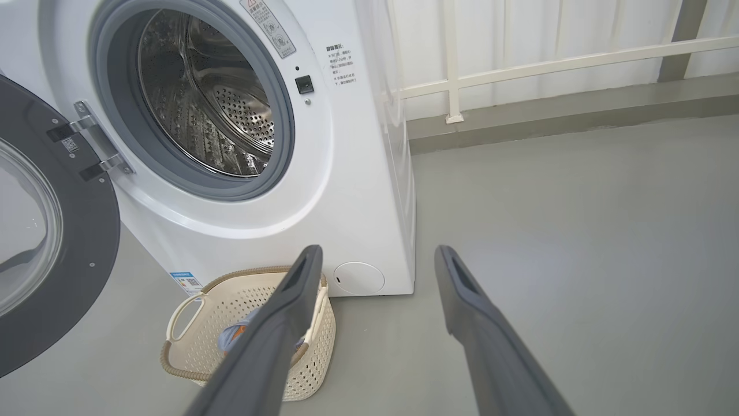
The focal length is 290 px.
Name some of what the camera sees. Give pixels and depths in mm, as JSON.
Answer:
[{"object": "white railing", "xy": [521, 71], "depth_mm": 1048}, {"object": "door", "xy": [86, 241], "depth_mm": 448}]

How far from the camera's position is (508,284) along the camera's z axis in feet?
1.91

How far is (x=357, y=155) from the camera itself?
0.42 m

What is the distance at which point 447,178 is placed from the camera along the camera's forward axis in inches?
38.58

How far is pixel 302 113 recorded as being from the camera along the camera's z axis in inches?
16.08

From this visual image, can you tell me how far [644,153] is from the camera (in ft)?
2.76

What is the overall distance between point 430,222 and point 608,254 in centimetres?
39.6

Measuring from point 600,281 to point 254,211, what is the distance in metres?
0.67

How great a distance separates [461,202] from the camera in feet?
2.78

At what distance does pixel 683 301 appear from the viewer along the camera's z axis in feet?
1.52

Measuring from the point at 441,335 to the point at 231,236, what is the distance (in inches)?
17.23

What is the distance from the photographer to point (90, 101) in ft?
1.42

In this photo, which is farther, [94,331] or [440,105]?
[440,105]

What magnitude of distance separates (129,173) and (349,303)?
493 mm

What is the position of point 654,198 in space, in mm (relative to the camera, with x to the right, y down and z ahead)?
(704, -21, 680)

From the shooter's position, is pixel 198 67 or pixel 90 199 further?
pixel 198 67

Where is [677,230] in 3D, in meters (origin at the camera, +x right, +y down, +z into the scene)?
(0.662, 0.051, 0.586)

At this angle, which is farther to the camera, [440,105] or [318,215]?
[440,105]
